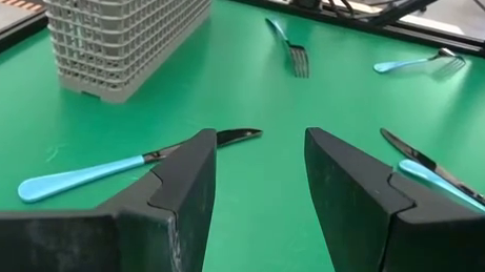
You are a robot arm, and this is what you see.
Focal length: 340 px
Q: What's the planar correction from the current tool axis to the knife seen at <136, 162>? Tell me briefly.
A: 10.1 centimetres left and 11.9 centimetres down, then it's aligned.
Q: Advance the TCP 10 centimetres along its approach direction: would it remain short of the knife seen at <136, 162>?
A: Yes
